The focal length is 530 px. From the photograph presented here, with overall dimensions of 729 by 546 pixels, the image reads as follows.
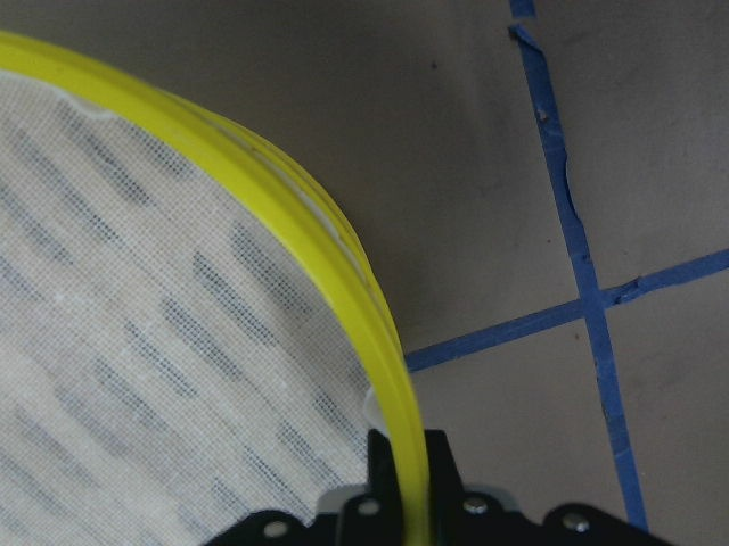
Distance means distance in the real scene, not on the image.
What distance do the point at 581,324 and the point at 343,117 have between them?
0.492 ft

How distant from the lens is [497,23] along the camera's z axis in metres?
0.224

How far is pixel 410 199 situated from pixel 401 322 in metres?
0.058

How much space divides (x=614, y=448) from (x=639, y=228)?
11.5cm

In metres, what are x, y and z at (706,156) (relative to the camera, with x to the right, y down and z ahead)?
(0.156, -0.053, 0.243)

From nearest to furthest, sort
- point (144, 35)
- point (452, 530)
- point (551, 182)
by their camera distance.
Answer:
point (452, 530) < point (144, 35) < point (551, 182)

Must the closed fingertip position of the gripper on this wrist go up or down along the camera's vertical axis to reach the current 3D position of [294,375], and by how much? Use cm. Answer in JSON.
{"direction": "up", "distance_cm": 2.9}

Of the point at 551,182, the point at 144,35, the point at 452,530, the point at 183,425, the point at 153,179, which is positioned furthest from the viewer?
the point at 551,182

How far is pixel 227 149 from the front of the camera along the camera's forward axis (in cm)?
10.6

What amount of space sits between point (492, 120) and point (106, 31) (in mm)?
165

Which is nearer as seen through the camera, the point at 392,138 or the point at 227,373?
the point at 227,373

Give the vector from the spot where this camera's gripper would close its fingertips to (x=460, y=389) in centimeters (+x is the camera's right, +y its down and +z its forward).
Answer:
(3.3, -0.1, 9.9)

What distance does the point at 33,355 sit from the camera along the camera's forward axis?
0.496 ft

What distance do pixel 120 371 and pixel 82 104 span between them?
0.075 meters

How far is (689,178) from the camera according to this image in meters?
0.245

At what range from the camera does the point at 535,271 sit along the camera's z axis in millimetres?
249

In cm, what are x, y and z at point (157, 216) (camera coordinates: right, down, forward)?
(-5.7, -1.4, 14.1)

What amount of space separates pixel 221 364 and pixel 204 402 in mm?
13

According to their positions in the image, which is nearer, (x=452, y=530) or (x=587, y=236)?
(x=452, y=530)

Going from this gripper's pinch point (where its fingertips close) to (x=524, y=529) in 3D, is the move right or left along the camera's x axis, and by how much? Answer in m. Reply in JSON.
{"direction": "right", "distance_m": 0.021}

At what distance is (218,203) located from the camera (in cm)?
13.9

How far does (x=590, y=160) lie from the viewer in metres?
0.240

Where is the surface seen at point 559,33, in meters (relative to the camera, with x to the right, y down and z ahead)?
(0.081, -0.102, 0.227)

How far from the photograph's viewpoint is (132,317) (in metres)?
0.150

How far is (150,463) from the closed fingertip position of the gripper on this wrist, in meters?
0.079

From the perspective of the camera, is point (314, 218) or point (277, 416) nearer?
point (314, 218)

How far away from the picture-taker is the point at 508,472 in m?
0.270
